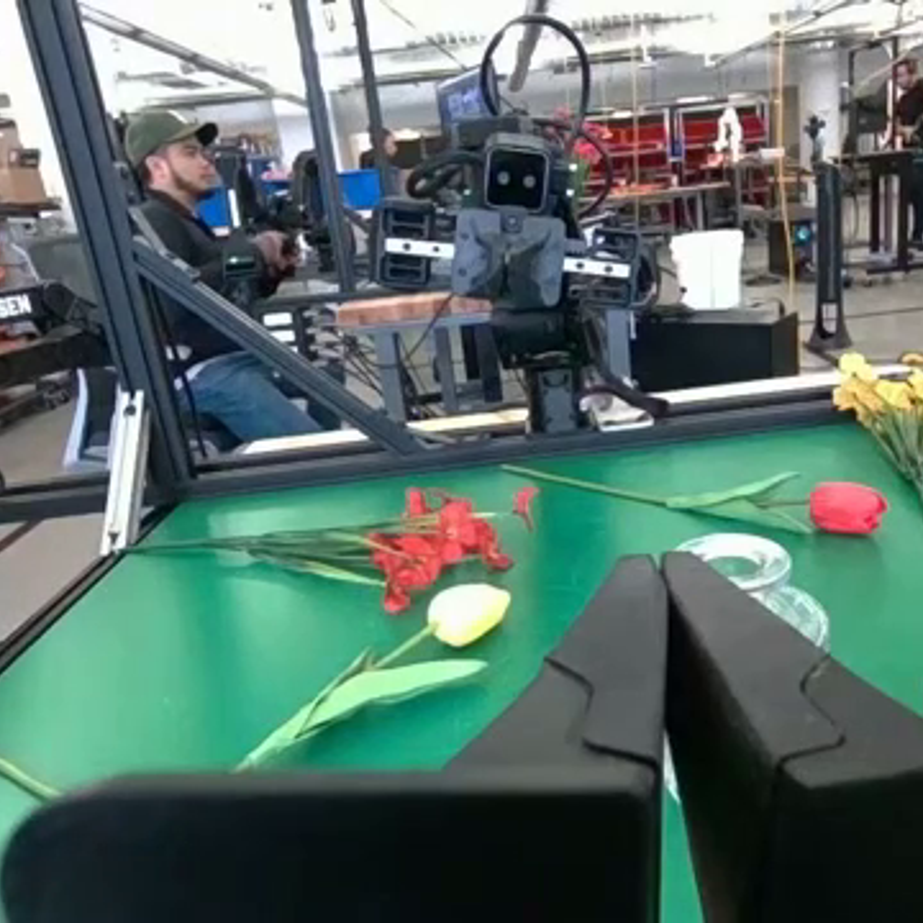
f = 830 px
The end effector points straight at the yellow tulip at <470, 606> after shifting 6.2 centimetres left and 19.2 centimetres down.
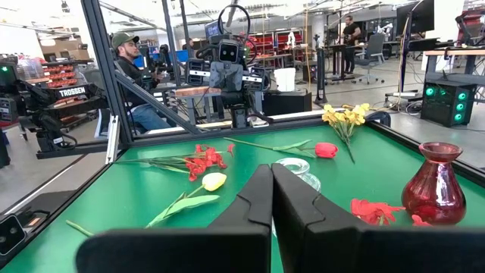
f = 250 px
The end effector points straight at the small red vase at <433, 197> after shifting 23.7 centimetres right and 12.8 centimetres down.
